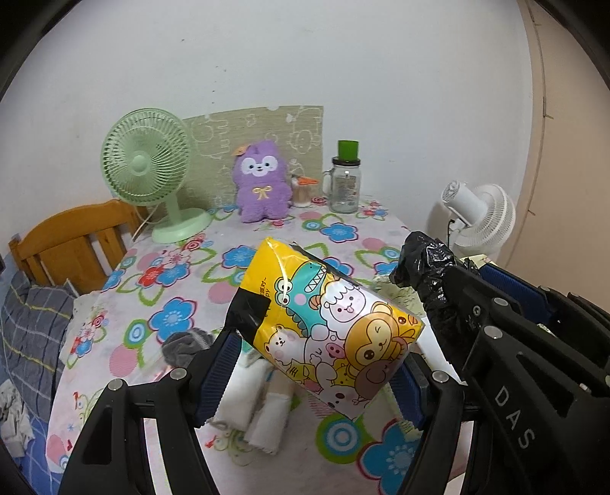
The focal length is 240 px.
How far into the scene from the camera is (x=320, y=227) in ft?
1.738

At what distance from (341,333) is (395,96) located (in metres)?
0.757

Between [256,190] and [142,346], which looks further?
[256,190]

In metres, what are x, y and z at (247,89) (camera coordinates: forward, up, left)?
(0.476, 0.469, 0.160)

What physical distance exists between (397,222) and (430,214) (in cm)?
37.9

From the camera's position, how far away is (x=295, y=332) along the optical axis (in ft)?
0.283

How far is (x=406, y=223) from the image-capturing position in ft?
2.685

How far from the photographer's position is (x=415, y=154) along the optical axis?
66.5cm

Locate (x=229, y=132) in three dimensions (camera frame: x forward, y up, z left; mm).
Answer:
(538, 364, 213)

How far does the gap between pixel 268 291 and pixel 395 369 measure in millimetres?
57

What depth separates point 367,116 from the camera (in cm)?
57.5

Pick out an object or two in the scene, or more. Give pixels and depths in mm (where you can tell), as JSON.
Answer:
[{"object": "yellow cartoon-printed tissue pack", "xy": [336, 316], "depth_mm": 80}, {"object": "white fan", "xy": [480, 217], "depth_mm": 614}, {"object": "green lid", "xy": [347, 150], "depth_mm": 505}, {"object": "wooden headboard", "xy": [73, 244]}, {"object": "green fan", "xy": [149, 168], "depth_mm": 350}, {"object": "purple plush toy", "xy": [261, 183], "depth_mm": 527}]

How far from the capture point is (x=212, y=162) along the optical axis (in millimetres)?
576

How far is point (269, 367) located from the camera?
240 mm

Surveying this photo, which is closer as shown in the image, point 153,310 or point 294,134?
point 153,310

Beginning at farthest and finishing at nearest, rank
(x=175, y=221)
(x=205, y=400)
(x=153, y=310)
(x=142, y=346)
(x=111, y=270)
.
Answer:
(x=111, y=270) → (x=175, y=221) → (x=153, y=310) → (x=142, y=346) → (x=205, y=400)

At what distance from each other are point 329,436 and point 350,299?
0.186m

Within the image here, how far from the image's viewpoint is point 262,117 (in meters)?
0.534
